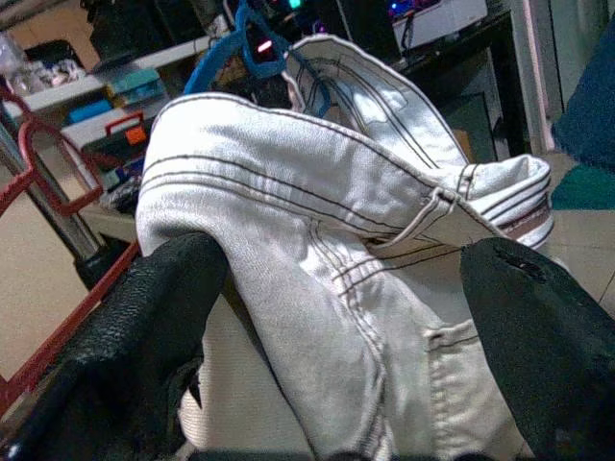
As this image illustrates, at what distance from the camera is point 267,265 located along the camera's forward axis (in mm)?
106

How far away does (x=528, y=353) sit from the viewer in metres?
0.075

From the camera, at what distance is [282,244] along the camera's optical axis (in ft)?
0.387

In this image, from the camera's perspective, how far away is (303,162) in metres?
0.124

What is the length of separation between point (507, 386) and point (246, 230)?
0.073 meters

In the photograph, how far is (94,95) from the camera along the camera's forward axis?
102.4 cm

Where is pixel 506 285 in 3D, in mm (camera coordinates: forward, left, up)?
(82, -41, -12)

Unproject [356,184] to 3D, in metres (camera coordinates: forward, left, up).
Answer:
(0.134, -0.015, 0.016)

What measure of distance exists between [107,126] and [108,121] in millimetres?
32

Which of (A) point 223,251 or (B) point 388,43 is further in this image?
(B) point 388,43

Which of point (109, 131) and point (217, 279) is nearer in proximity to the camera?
point (217, 279)

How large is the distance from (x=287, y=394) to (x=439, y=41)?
114.4 cm

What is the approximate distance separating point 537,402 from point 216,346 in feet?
0.238

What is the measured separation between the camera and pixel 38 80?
1085 millimetres

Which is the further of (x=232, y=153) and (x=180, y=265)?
(x=232, y=153)

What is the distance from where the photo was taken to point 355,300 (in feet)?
0.450

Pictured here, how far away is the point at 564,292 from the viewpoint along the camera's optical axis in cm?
7.1

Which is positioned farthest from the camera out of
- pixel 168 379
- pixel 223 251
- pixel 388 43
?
pixel 388 43

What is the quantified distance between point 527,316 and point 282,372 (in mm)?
61

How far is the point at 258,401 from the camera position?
0.104 meters

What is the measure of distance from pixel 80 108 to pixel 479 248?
3.914 feet

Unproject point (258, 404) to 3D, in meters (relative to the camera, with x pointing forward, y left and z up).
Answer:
(0.104, 0.014, -0.046)

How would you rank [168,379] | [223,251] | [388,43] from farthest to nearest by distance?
1. [388,43]
2. [223,251]
3. [168,379]
